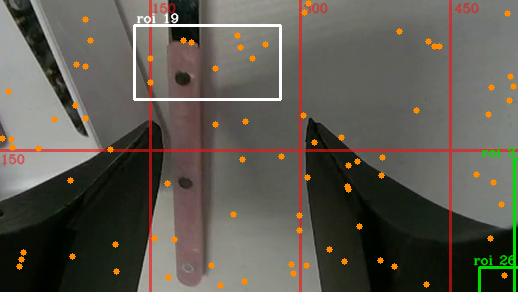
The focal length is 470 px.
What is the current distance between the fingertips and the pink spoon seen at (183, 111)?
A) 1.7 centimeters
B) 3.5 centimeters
B)
